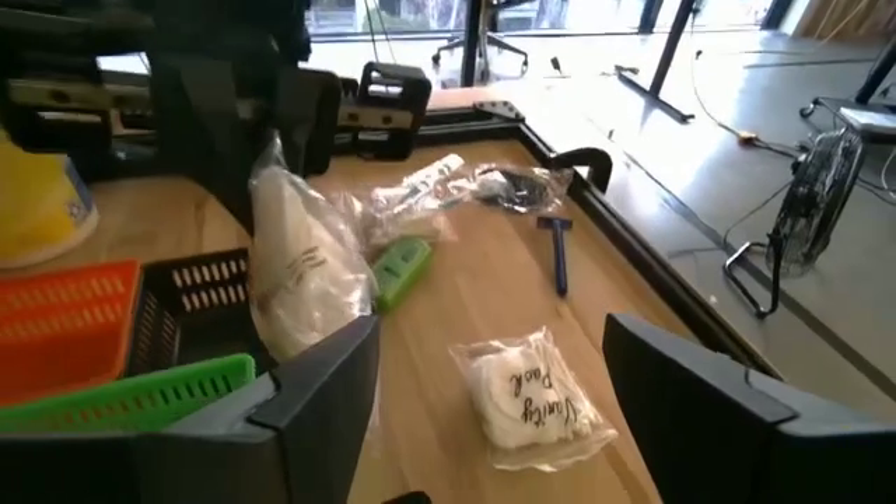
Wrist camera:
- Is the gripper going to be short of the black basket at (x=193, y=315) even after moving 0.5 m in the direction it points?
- no
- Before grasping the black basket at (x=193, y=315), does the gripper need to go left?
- yes
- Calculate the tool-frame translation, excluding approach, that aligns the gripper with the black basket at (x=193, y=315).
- 0.226 m left; 0.121 m down
